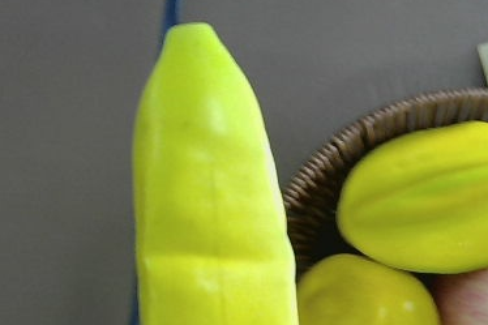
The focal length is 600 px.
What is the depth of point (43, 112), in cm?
34.6
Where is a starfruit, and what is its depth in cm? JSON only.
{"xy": [454, 199], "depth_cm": 27.6}
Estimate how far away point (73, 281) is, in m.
0.347
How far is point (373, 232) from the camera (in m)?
0.286
